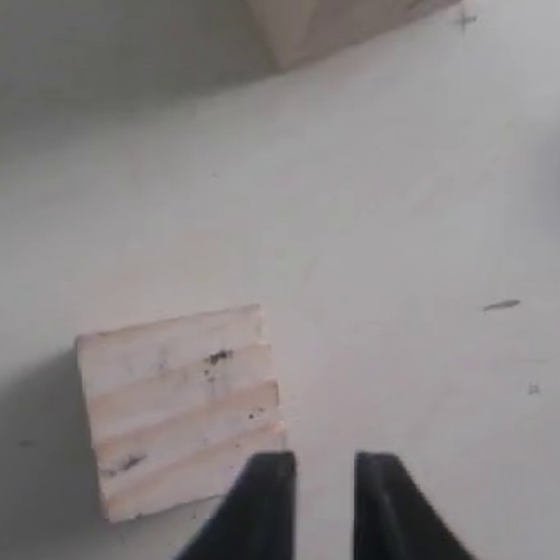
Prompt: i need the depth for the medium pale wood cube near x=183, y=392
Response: In this image, the depth of the medium pale wood cube near x=183, y=392 is roughly 21.1 cm.

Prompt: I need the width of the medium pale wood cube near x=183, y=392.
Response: The span of the medium pale wood cube near x=183, y=392 from edge to edge is 4.9 cm.

